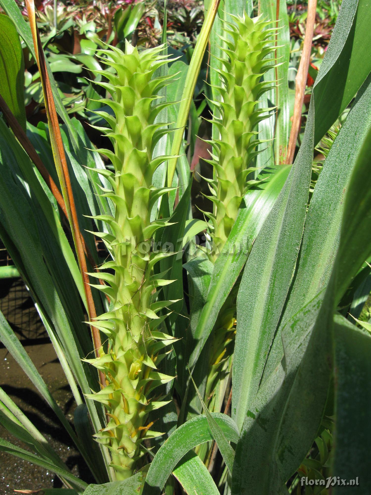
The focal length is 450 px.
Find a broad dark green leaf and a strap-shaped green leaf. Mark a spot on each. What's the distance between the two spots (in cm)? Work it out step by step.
Broad dark green leaf: at (269, 280), depth ≈ 42.5 cm
Strap-shaped green leaf: at (236, 253), depth ≈ 47.7 cm
Offset across the image ≈ 3.5 cm
Depth offset = 47.7 - 42.5 = 5.2 cm
Total distance = √(offset across the image² + depth offset²) = √(3.5² + 5.2²) = 6.3 cm
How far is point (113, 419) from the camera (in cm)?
40.0
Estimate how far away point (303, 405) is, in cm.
27.1
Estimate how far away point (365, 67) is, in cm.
41.5
